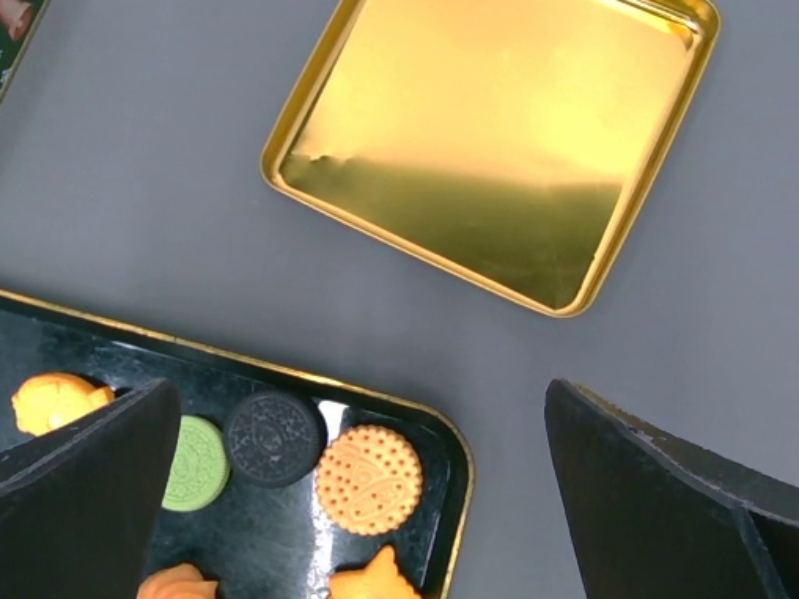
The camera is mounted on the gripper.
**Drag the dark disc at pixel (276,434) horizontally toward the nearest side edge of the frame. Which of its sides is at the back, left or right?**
right

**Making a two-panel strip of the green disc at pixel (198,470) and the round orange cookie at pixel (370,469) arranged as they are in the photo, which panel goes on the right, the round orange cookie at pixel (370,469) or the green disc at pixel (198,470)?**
the round orange cookie

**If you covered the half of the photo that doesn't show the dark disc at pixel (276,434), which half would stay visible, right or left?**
left

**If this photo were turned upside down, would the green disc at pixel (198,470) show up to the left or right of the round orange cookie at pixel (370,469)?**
right

